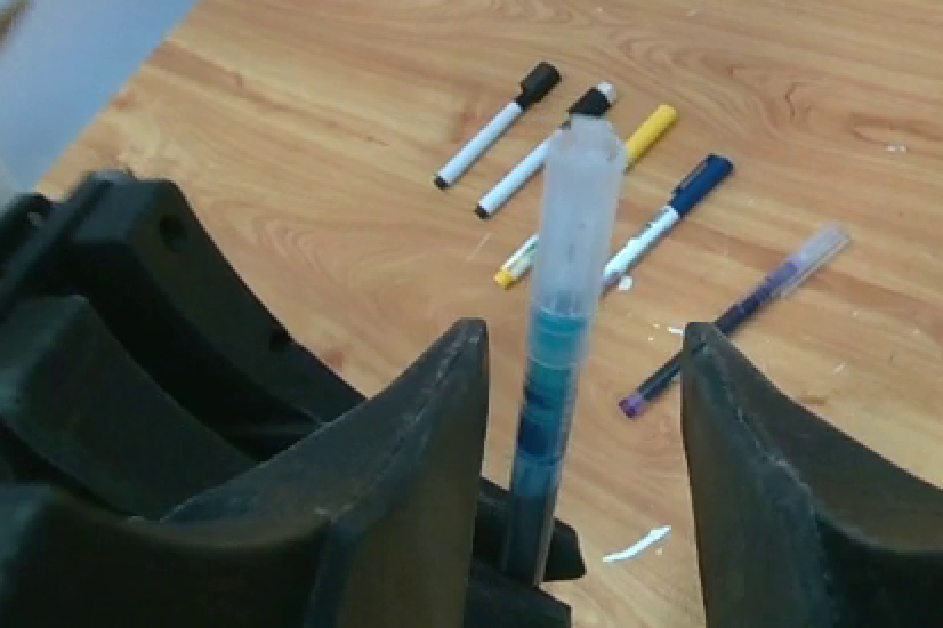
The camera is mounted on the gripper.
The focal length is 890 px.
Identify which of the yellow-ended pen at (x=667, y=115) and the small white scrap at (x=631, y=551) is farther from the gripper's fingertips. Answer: yellow-ended pen
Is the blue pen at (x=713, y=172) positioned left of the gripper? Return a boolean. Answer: False
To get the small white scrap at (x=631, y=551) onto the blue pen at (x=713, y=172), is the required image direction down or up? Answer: up
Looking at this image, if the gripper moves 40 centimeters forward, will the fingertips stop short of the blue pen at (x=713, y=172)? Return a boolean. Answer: False
